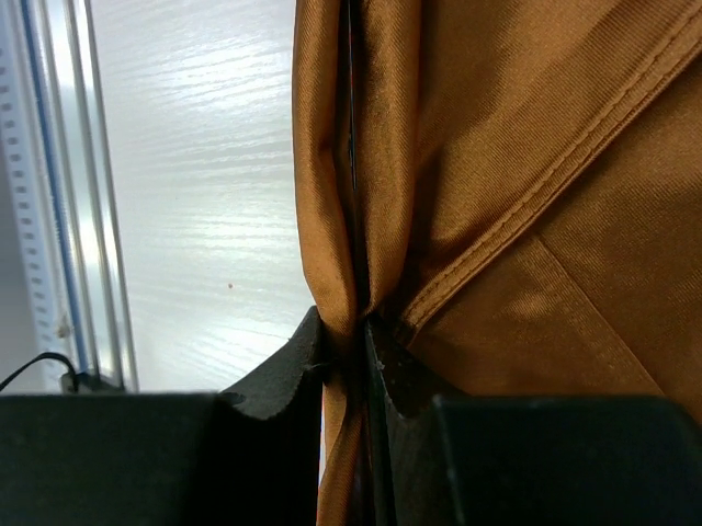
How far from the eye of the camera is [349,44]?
123mm

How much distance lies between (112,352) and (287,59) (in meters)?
0.213

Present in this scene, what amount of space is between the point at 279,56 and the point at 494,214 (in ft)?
0.324

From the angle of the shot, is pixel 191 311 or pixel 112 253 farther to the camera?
pixel 112 253

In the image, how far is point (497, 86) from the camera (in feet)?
0.374

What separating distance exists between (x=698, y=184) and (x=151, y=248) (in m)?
0.225

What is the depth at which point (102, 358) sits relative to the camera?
27.6 centimetres

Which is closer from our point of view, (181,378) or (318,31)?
(318,31)

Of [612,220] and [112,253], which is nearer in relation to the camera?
[612,220]

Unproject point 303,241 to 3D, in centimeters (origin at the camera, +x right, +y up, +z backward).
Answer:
(-1.4, 0.7, -13.1)

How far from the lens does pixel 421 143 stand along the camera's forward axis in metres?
0.126

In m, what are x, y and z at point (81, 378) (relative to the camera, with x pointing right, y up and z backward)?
(-0.181, -0.078, -0.288)

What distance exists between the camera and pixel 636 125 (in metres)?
0.100

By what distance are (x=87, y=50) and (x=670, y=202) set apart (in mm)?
267

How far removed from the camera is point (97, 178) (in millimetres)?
242

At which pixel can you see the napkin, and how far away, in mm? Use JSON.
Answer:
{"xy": [461, 164], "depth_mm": 121}

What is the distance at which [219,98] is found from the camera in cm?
17.8

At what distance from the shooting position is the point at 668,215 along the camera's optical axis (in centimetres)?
10.0
